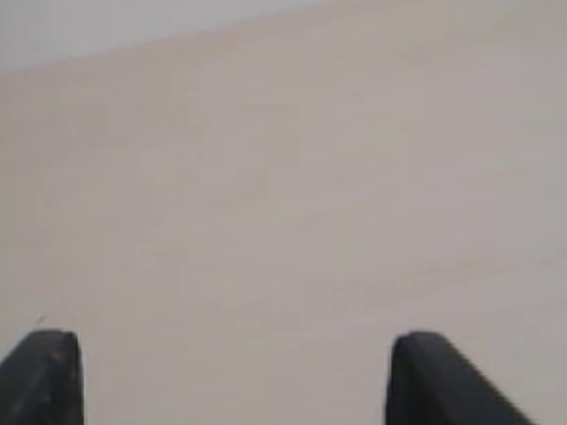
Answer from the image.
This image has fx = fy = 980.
viewer distance to the surface at (488,178)	50 cm.
the surface at (94,2)/the surface at (182,340) farther from lens	The surface at (94,2).
camera-to-surface at (492,150) distance	52 cm.
depth of the surface at (556,48)	60 cm.
the surface at (246,188) to the surface at (94,2) straight line	23 cm.
